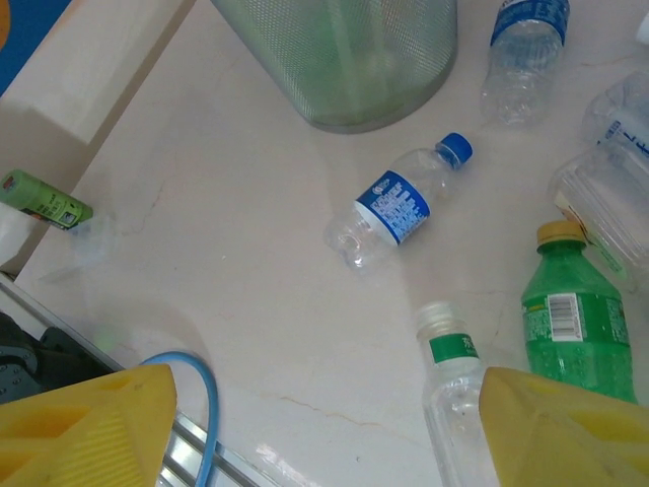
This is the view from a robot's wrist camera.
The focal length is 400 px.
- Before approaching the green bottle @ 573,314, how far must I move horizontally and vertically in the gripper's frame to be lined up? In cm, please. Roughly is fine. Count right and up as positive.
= (16, -8)
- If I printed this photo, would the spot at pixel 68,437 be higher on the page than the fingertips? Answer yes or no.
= No.
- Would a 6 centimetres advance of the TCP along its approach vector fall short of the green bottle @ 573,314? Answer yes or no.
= Yes.
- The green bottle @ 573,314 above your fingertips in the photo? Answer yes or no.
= Yes.
